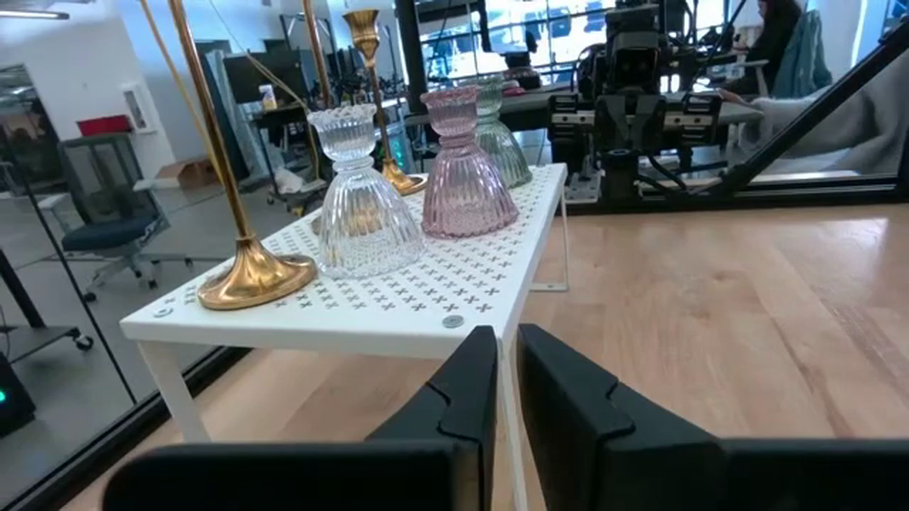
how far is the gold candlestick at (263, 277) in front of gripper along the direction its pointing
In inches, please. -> 5.4 in.
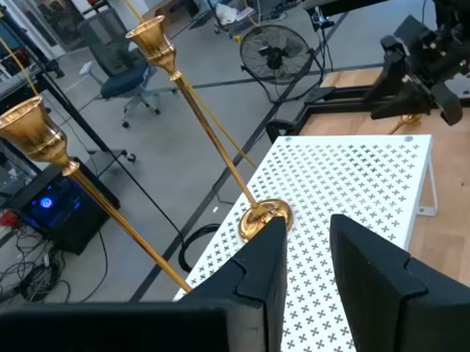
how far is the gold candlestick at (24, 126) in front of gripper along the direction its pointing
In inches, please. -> 3.2 in.
